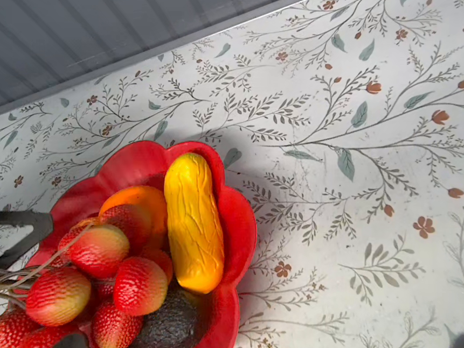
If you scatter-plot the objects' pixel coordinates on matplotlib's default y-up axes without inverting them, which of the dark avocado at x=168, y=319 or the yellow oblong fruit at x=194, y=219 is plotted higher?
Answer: the dark avocado
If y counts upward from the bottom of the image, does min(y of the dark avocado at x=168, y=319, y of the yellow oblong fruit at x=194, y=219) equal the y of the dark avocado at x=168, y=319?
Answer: yes
